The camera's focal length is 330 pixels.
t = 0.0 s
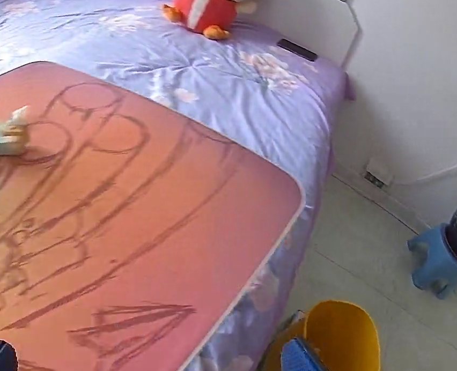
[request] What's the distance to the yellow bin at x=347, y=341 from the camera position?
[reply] 0.703 meters
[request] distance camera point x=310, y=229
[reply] 0.678 meters
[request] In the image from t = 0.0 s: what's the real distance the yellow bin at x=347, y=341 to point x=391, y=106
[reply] 1.042 meters
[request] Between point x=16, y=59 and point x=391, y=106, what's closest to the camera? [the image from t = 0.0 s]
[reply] Point x=16, y=59
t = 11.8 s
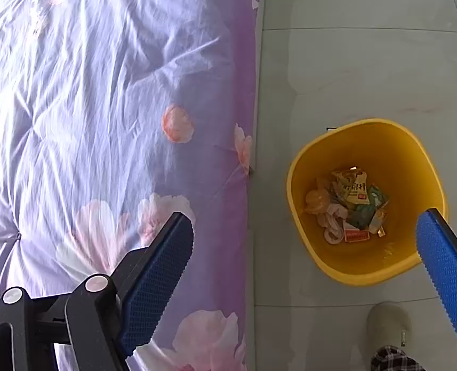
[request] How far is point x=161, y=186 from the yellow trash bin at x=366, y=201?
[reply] 0.390 meters
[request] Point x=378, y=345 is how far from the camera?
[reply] 0.650 meters
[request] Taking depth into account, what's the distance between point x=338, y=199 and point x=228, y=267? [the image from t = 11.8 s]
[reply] 0.302 meters
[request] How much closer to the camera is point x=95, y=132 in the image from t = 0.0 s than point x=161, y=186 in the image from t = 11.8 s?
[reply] 0.097 meters
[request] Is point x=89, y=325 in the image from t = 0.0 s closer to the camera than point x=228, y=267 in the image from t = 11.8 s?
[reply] Yes
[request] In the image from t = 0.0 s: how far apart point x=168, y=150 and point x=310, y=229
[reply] 0.475 meters
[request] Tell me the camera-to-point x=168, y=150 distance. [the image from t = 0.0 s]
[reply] 0.277 meters
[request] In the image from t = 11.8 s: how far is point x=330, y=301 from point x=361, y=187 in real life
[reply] 0.340 meters
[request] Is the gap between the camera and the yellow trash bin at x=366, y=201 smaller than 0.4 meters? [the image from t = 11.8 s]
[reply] No
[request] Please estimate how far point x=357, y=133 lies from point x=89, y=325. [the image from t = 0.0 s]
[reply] 1.516 meters
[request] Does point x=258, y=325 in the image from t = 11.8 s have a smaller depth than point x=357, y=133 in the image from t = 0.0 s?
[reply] Yes
